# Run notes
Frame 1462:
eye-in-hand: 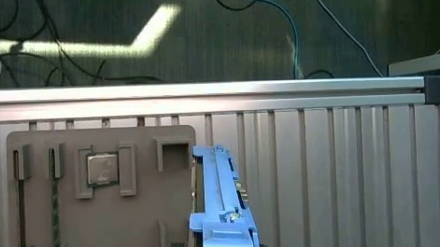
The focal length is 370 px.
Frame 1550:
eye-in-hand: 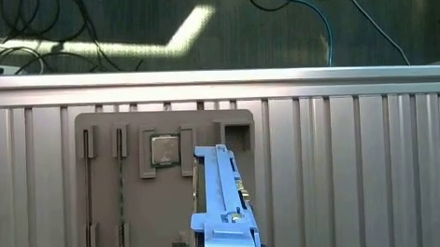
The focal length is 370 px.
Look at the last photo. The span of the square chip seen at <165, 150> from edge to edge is 0.031 m.
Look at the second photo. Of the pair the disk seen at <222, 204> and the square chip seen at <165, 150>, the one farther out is the square chip.
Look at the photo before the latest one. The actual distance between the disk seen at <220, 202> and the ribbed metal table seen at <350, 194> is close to 0.373 m.
